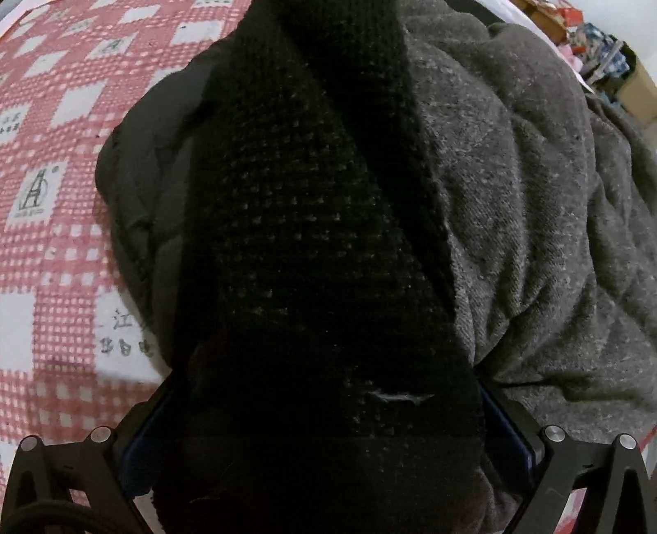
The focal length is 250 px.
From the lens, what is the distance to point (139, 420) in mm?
58

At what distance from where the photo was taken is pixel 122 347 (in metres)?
0.107

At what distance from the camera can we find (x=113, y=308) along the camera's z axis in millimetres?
111

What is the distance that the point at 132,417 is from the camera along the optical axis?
0.193 ft

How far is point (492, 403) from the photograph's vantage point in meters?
0.067

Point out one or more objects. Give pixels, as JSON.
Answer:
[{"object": "red-and-white checked blanket", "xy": [49, 205]}, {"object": "large grey fleece garment", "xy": [534, 214]}]

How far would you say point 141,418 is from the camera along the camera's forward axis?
0.196 ft

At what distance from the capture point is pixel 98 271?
11.3cm
